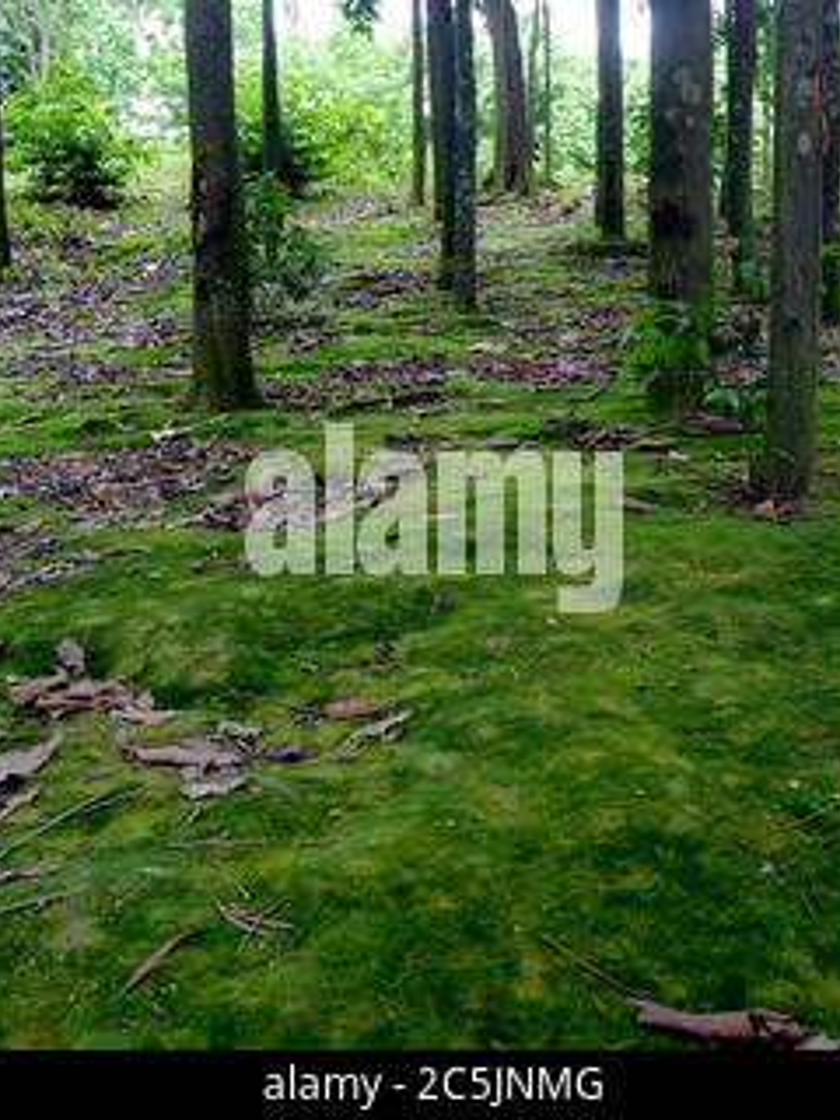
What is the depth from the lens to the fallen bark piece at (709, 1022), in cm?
275.2
